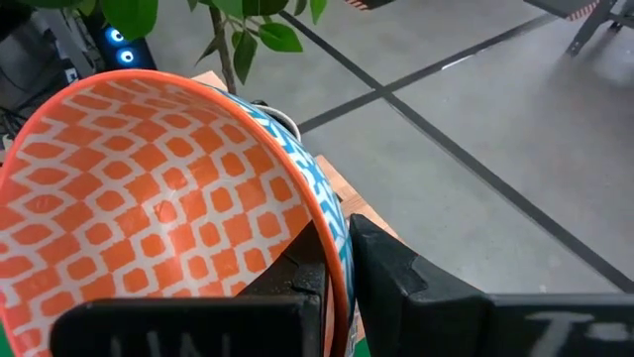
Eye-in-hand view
> From the camera's point of view, how much farther is the surface at (430, 38) than the surface at (616, 223)? In cm, please. No need to be exact.
92 centimeters
> How much greater is the camera distance to the surface at (22, 76) than to the surface at (450, 289)? In cm, please. No need to be exact.
176 centimeters
> Of the surface at (258, 306) and the surface at (188, 270), which lies nearer to the camera?
the surface at (258, 306)
> I'd like to know the distance between the surface at (430, 38) and the orange-inside bowl at (150, 209). In cm, please. No need to be exact.
258 centimeters
> How much distance separates the camera from the orange-inside bowl at (150, 209)? In cm, please. No need to be exact.
14 centimeters
> Estimate how far from the lens the surface at (178, 147) is. In cm, please. No need to be exact.
13 centimeters
